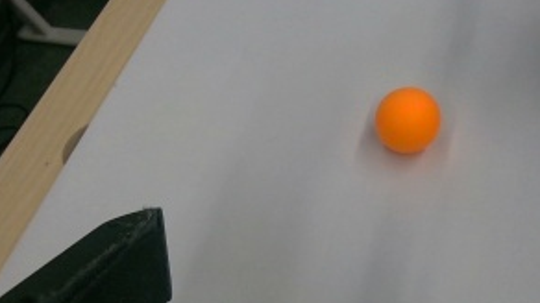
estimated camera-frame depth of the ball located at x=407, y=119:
23.4 centimetres
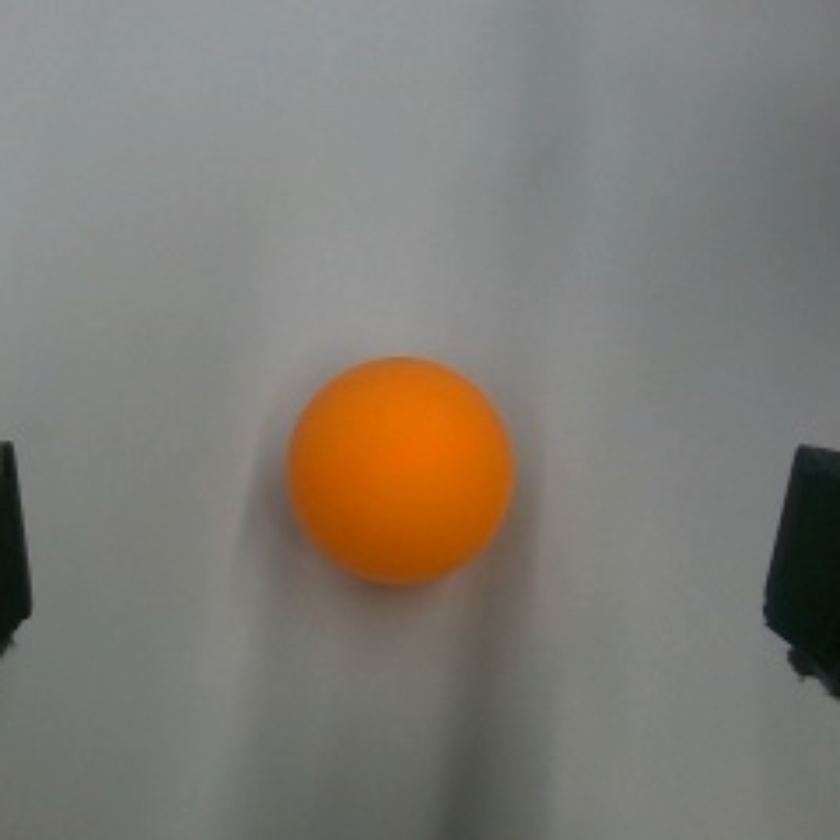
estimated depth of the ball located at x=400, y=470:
12.0 centimetres
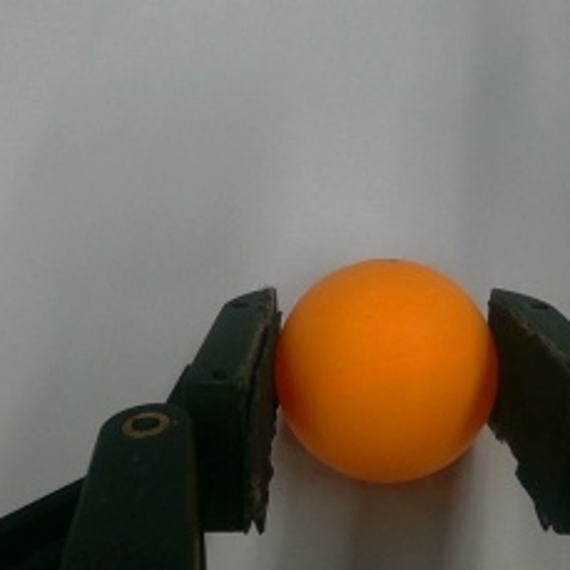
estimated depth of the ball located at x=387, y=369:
7.3 centimetres
